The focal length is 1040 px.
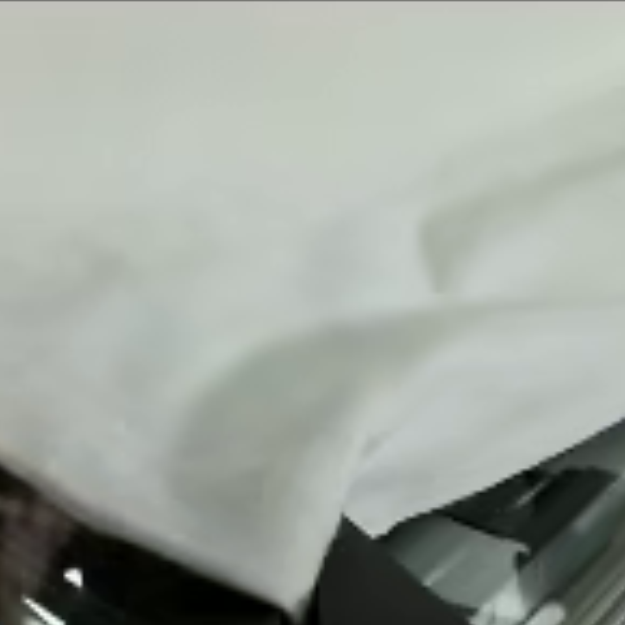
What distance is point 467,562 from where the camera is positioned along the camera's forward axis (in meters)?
0.51

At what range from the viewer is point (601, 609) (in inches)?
26.06

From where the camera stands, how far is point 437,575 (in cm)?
48.4

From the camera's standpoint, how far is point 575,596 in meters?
0.64

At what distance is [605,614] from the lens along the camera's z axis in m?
0.66

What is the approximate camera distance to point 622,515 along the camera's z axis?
0.67 m

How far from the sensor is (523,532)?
55.6cm

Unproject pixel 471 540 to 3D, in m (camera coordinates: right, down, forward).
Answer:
(0.078, 0.112, 0.504)

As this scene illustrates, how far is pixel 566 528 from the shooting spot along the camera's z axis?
1.950 ft

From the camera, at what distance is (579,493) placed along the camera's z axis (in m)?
0.60
